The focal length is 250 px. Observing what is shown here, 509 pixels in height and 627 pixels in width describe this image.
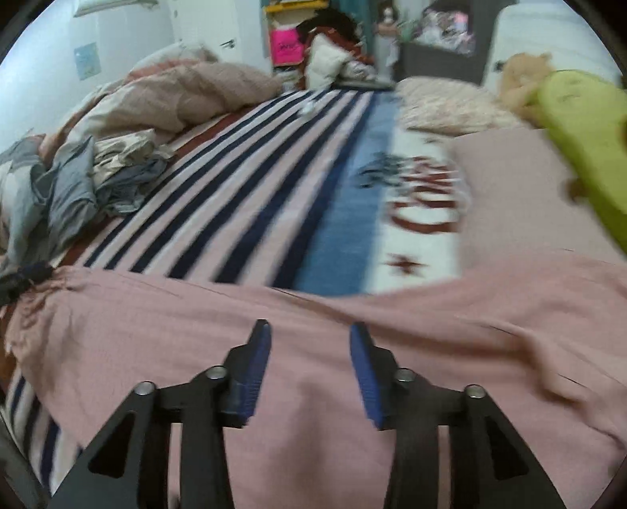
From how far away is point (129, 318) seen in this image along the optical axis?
0.20 m

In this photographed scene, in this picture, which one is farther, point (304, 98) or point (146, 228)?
point (304, 98)

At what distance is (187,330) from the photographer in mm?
193

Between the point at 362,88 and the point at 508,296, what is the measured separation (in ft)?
5.48

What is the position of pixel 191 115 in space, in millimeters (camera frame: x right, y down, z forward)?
(-379, -444, 620)

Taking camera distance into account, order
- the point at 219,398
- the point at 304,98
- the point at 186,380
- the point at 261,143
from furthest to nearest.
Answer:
the point at 304,98, the point at 261,143, the point at 186,380, the point at 219,398

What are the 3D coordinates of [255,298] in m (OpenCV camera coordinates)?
(-0.055, 0.042, 0.225)

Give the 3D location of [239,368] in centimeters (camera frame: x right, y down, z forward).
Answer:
(-2.6, 4.0, 7.9)

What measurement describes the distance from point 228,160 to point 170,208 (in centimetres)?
17.1

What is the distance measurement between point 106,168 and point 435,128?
71.3 centimetres

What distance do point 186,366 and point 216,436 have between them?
15.2cm

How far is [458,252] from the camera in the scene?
0.24 m

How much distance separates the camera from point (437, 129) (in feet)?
1.59

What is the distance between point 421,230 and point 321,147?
0.29 m

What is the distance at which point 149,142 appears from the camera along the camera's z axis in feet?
1.14

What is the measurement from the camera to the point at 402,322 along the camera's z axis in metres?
0.17

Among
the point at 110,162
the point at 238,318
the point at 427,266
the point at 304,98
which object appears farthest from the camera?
the point at 304,98

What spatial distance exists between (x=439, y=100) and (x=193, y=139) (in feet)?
2.27

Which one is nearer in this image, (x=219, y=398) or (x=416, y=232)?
(x=219, y=398)

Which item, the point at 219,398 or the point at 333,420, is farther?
the point at 333,420

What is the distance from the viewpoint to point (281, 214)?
0.32 m

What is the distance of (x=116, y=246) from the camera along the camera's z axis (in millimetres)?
308

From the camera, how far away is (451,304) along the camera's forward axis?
180 millimetres
